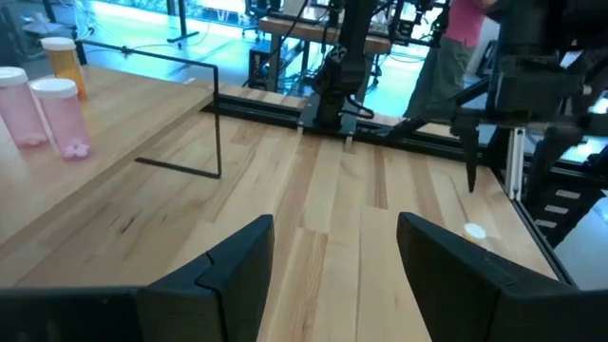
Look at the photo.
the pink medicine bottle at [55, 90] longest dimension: 6.5cm
